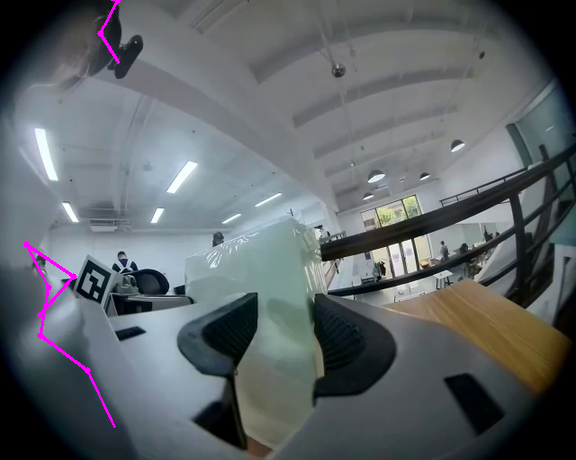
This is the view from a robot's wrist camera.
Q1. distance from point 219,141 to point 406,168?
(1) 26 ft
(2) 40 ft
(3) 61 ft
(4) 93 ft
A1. 1

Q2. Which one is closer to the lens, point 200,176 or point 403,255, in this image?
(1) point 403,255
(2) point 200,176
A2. 2

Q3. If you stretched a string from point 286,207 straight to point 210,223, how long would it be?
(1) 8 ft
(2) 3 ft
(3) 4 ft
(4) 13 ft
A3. 4

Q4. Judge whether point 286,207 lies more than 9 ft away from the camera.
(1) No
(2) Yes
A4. 2

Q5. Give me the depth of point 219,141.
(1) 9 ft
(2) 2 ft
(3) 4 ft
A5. 1

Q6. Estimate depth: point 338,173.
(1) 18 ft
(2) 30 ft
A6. 1

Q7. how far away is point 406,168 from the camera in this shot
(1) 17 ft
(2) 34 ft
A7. 1

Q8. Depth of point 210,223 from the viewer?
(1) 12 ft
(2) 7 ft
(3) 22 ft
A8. 3

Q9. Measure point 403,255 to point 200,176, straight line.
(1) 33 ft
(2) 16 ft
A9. 1

